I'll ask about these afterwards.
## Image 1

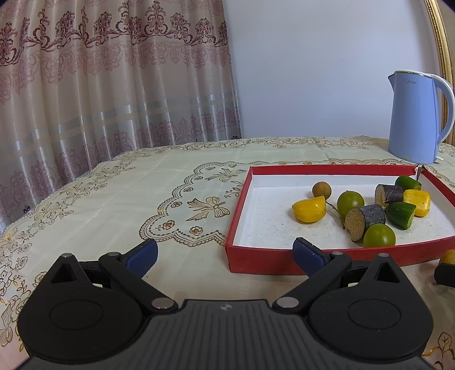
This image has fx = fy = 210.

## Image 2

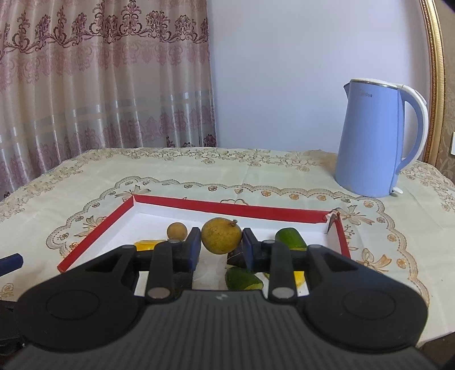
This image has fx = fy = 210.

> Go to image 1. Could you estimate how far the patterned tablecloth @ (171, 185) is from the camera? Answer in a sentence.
The patterned tablecloth @ (171, 185) sits about 40.0 cm away.
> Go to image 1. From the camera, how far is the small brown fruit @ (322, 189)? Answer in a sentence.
It's 26.4 cm away.
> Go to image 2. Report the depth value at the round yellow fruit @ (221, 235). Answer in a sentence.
I'd say 13.1 cm.
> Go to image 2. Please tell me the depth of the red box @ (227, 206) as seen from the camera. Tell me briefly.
Somewhere near 30.4 cm.
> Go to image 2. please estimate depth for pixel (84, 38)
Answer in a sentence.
It's 66.3 cm away.
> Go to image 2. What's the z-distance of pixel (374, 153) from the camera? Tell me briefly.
Somewhere near 33.3 cm.
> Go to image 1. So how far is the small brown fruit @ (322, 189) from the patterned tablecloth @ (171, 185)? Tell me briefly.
Somewhere around 27.0 cm.
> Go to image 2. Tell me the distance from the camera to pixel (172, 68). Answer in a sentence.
It's 111.8 cm away.
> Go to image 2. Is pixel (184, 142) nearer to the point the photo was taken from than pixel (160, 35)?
No
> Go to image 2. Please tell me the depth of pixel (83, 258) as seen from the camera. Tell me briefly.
Estimated at 22.5 cm.
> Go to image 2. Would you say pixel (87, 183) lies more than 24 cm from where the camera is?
Yes
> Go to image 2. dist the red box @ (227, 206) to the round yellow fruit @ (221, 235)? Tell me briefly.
Somewhere around 17.3 cm.
